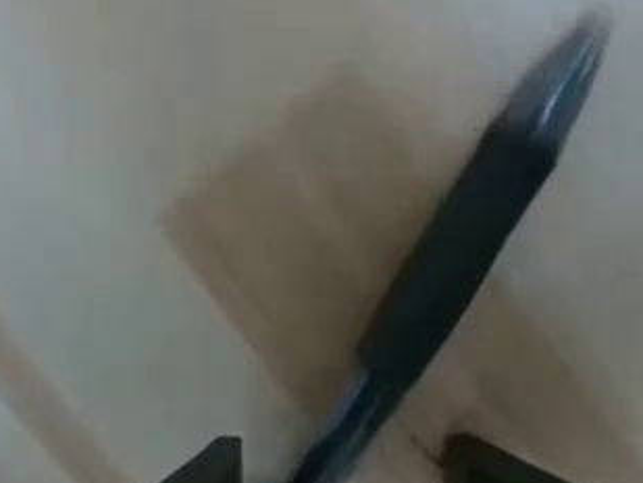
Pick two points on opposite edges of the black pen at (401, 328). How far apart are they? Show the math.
True size ≈ 1.2 cm
Opposite edges: (374, 311), (438, 351)
Apparent size = √((438 − 374)² + (351 − 311)²) = 75 px
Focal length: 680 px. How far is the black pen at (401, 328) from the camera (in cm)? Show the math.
Depth = focal length × true size ÷ apparent size = 680 × 1.2 ÷ 75 = 10.9 cm
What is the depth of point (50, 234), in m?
0.113
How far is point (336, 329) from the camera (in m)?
0.110
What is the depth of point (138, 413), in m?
0.120
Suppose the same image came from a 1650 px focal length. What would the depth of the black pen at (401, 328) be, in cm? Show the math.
Depth = focal length × true size ÷ apparent size = 1650 × 1.2 ÷ 75 = 26.4 cm
